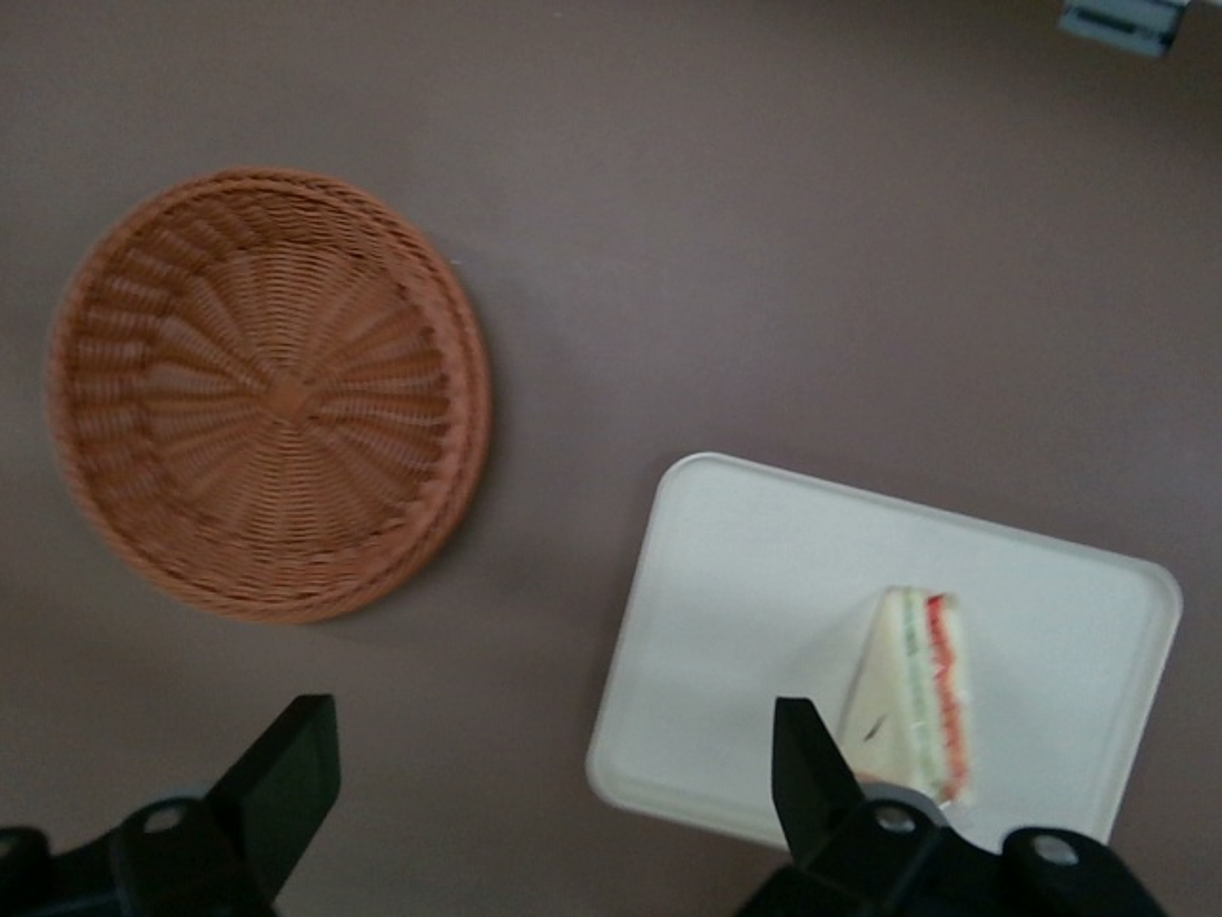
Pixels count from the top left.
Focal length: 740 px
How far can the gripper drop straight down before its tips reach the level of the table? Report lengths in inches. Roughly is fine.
14 inches
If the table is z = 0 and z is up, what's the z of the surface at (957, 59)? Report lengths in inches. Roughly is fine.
0 inches
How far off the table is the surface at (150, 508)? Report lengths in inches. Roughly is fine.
1 inch
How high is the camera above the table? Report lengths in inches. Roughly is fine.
21 inches
